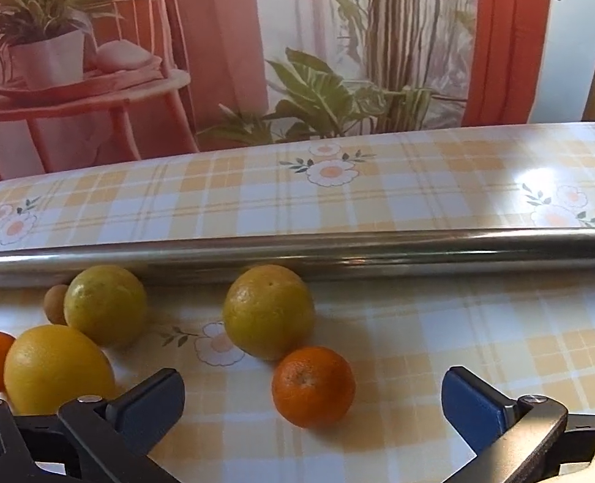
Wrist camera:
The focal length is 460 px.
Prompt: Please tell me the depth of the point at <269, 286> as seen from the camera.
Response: That's 21.5 centimeters.

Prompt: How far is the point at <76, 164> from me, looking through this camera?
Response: Maybe 72.2 centimeters.

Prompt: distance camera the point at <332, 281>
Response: About 26.5 centimeters.

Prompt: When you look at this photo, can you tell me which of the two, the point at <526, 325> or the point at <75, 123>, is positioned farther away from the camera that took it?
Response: The point at <75, 123> lies farther out.

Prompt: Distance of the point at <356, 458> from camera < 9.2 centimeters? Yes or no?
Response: no

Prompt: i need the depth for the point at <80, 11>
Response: I'd say 53.5 centimeters.

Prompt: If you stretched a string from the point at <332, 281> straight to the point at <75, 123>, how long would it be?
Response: Around 59.5 centimeters.

